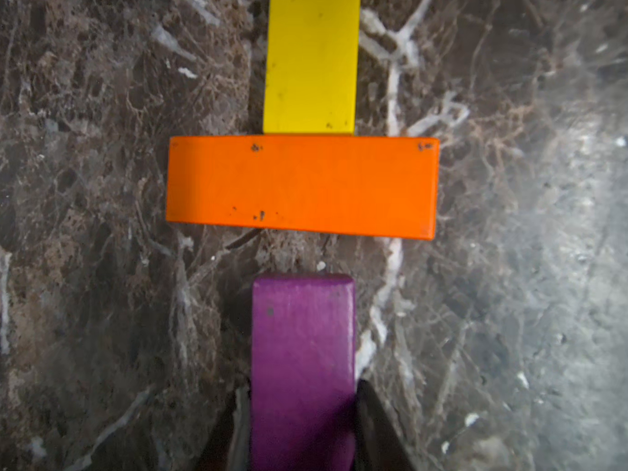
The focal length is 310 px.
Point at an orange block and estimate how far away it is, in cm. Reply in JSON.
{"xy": [300, 187], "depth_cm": 9.8}
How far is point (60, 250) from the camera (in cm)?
13.3
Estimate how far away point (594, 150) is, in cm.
9.5
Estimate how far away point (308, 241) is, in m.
0.112
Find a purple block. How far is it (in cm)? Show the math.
Position in the image: (303, 335)
Edge pixels: (250, 389), (355, 389)
Apparent size = 355 - 250 = 105 px
Actual size ~ 2.9 cm
Depth = focal length * actual size / apparent size = 310 * 2.9 / 105 = 8.6 cm
